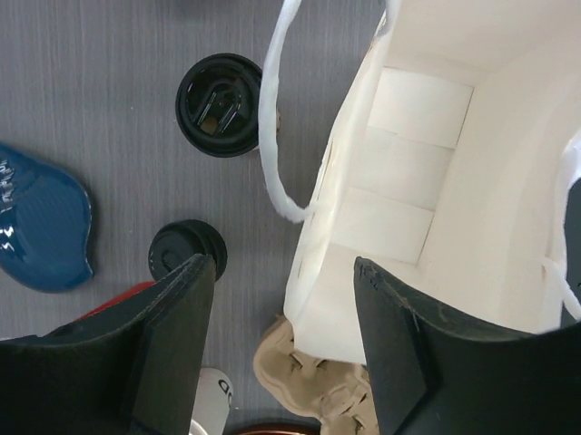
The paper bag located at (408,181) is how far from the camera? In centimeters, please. 40.5 centimeters
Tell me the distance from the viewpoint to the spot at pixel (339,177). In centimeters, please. 18.9 centimeters
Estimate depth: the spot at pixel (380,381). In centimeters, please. 10.7 centimeters
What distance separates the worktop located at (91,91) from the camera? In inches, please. 17.4 inches
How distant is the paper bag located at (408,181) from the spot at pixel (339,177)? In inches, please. 9.5 inches
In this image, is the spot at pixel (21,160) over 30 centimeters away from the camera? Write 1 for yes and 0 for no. 1
